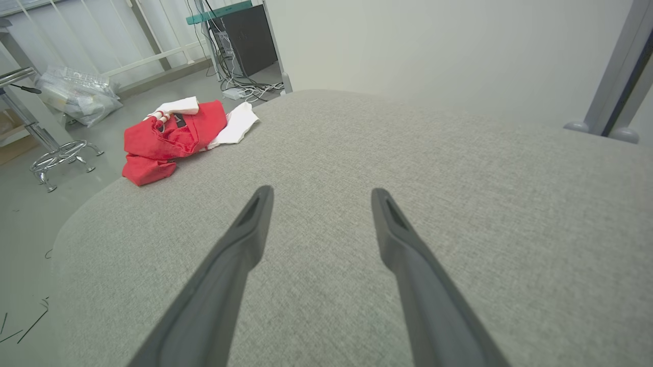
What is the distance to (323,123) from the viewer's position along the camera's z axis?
0.35 m

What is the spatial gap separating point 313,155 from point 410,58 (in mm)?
495

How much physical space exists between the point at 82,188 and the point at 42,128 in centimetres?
51.4

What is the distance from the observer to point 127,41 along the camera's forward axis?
2115 millimetres

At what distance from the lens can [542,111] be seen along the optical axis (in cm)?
47.1

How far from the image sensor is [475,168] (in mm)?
215

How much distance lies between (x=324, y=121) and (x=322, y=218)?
0.19 metres

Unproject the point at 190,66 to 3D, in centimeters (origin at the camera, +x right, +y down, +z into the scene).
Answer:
(-130.1, -112.3, 241.7)

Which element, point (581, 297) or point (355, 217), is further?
point (355, 217)

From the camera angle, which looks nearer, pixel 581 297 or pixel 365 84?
pixel 581 297

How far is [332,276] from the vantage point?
16.0cm

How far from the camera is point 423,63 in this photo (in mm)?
600

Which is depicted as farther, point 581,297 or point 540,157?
point 540,157

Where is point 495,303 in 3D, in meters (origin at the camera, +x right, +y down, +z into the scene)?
(0.092, 0.065, 0.128)

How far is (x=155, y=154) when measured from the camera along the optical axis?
318 millimetres

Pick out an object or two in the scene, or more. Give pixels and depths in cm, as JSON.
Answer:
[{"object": "garment", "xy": [174, 135], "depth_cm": 33.7}]

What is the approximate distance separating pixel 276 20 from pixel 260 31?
1.12 meters

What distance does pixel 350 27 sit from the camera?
701 mm
